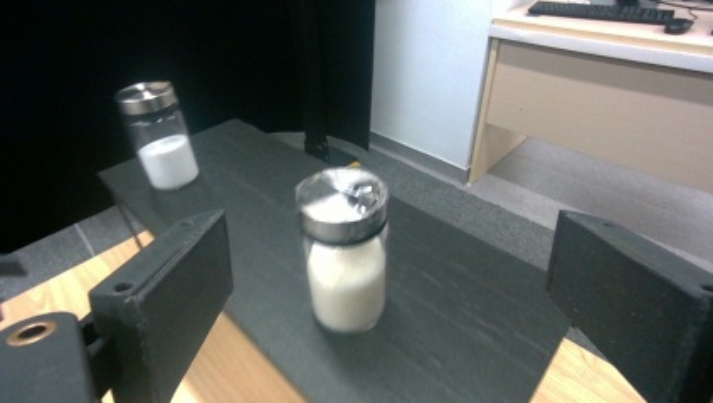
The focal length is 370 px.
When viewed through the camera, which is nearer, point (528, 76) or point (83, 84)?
point (83, 84)

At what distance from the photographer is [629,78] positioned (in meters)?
1.269

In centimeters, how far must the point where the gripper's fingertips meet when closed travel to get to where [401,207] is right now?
33.2

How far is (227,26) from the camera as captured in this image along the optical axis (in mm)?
1397

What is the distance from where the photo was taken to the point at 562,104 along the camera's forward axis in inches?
58.10

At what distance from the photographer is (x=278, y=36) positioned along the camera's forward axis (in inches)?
62.08

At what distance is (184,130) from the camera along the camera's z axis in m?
0.482

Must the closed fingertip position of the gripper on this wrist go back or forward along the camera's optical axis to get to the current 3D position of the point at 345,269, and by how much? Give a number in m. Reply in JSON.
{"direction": "forward", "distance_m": 0.154}

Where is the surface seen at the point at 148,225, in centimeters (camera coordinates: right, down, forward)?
(-24.2, 2.9, 42.5)

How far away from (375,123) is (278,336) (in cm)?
219.4

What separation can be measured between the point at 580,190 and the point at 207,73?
6.527ft

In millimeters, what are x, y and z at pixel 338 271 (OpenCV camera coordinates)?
(-12, 51, 268)

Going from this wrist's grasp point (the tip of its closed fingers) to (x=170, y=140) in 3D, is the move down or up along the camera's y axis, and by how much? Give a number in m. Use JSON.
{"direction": "up", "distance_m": 0.084}

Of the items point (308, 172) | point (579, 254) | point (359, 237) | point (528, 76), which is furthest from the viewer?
point (528, 76)

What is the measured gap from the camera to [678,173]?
4.272 feet

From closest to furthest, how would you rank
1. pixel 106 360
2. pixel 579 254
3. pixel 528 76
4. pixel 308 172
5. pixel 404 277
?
pixel 106 360
pixel 579 254
pixel 404 277
pixel 308 172
pixel 528 76

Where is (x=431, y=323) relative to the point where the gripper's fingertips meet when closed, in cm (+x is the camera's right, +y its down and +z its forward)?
(5.6, 9.8, 20.0)

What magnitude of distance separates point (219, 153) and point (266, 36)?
3.839 feet

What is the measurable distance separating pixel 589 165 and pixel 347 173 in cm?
243.7

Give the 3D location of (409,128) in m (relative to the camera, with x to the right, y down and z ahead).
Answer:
(0.323, -0.442, 2.212)

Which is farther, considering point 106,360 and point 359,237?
point 359,237

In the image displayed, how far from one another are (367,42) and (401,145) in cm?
71.0

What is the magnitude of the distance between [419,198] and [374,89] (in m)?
0.759

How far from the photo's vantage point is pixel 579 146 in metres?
1.509

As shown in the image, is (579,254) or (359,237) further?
(359,237)

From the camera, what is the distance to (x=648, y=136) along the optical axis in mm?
1311

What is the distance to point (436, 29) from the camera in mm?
1778
